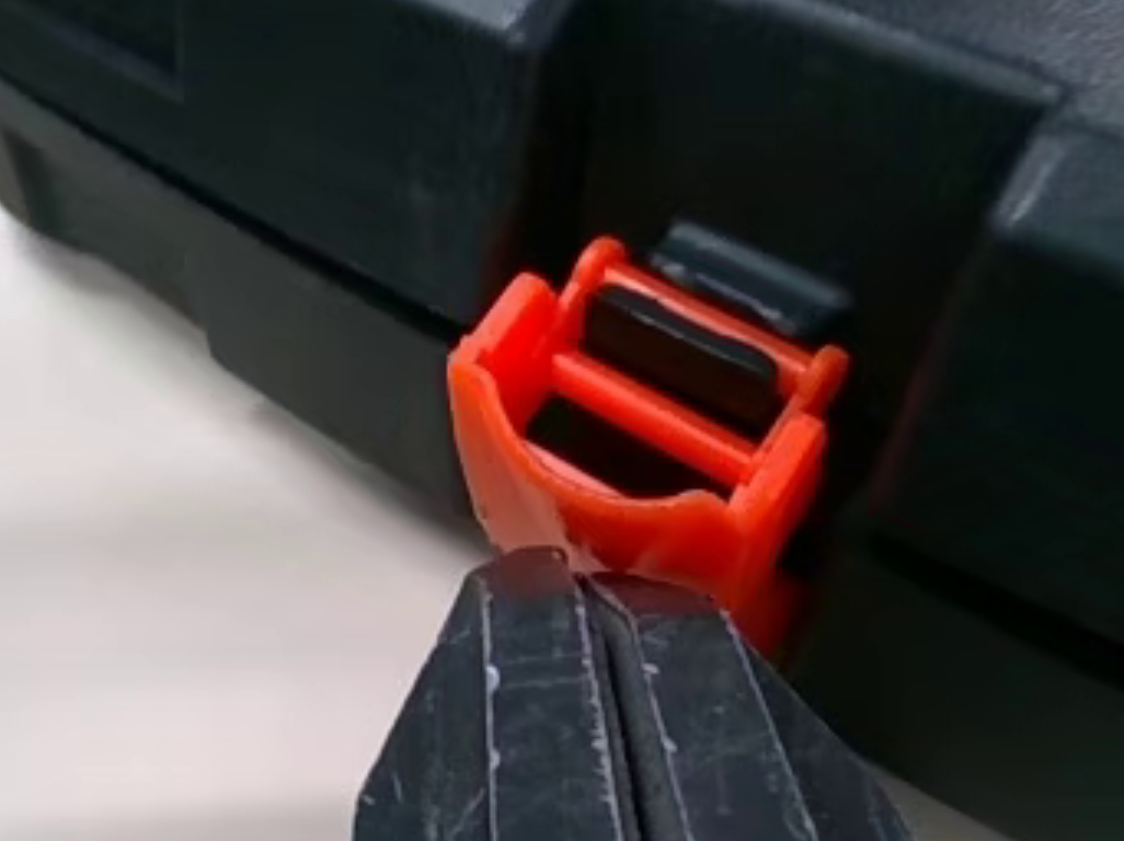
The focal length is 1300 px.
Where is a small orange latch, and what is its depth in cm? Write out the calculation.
Location: (642, 435)
Endpoints: (589, 571), (696, 298)
Size in the image = sqrt((696 - 589)^2 + (571 - 298)^2) = 293 px
Physical size ≈ 2.3 cm
Distance from the camera = focal length * physical size / size in the image = 1300 * 2.3 / 293 = 10.2 cm
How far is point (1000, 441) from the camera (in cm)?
9.3
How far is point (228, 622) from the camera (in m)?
0.136
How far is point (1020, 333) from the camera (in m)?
0.088
